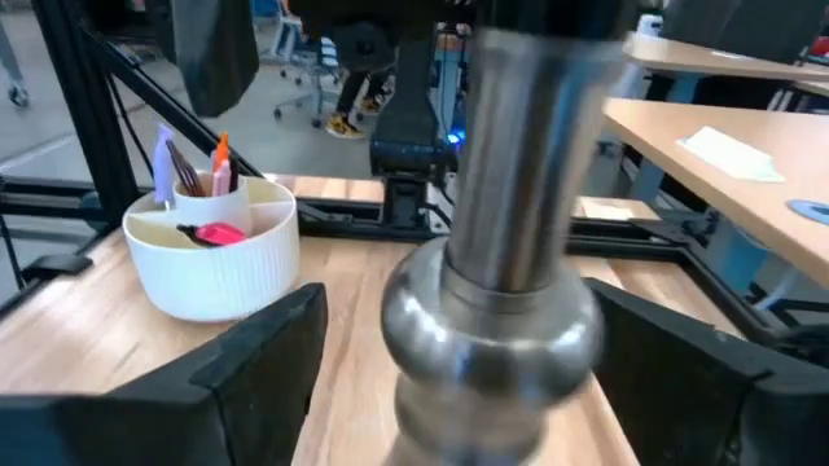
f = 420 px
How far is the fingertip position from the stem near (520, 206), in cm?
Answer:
That's about 4.4 centimeters.
